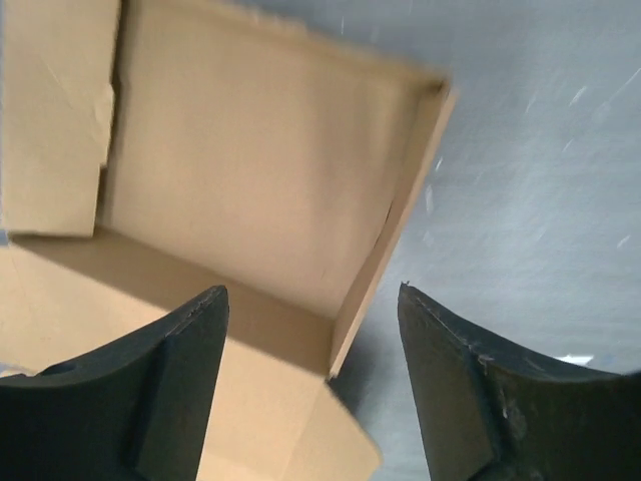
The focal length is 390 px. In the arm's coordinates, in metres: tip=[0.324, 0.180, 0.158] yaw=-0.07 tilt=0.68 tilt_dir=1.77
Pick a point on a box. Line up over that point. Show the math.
Box: at (272, 152)
Going straight down, the gripper lands at: (354, 228)
Error right in the picture ≈ -0.060 m
Error up in the picture ≈ 0.053 m
Picture right, in the arm's axes = (cos(yaw), sin(yaw)) = (cos(-0.07), sin(-0.07)) = (0.998, -0.070)
Picture up, in the arm's axes = (-sin(yaw), cos(yaw)) = (0.070, 0.998)
Move = error right · picture right + error up · picture up = -0.060 · (0.998, -0.070) + 0.053 · (0.070, 0.998) = (-0.056, 0.057) m
New position = tip + move = (0.324, 0.180) + (-0.056, 0.057) = (0.268, 0.237) m
Distance to move = √((-0.056)² + 0.057²) = 0.080 m
Lined up before the move (within 0.02 m)? 0.080 ≥ 0.02, so no
